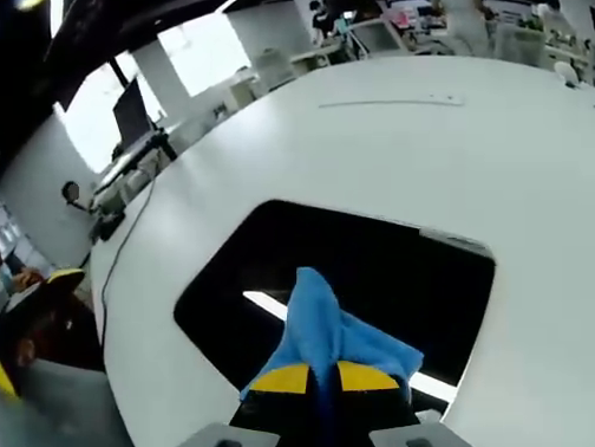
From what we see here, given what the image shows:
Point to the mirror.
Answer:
(391, 277)

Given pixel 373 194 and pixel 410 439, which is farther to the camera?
pixel 373 194

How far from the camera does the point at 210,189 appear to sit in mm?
381

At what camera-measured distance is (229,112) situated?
4409mm

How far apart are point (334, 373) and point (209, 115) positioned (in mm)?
5242

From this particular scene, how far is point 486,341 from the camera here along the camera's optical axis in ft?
0.309

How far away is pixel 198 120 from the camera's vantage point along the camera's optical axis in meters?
4.393

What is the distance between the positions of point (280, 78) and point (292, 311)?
366.2cm

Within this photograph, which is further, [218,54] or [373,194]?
[218,54]

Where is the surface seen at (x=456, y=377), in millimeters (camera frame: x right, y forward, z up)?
(77, 85, -73)

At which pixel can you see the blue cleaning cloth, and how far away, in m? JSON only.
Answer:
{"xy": [326, 336], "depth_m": 0.109}

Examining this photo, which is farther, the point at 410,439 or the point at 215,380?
the point at 215,380

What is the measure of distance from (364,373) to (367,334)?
0.093 ft

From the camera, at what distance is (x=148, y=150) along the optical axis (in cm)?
78.5

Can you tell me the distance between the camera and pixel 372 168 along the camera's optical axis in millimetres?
250

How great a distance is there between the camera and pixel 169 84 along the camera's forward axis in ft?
12.637

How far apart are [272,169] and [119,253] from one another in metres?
0.340

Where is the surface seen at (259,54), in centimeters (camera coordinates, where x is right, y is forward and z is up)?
(-59.3, 304.0, 249.5)

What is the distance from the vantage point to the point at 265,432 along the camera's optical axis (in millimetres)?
53
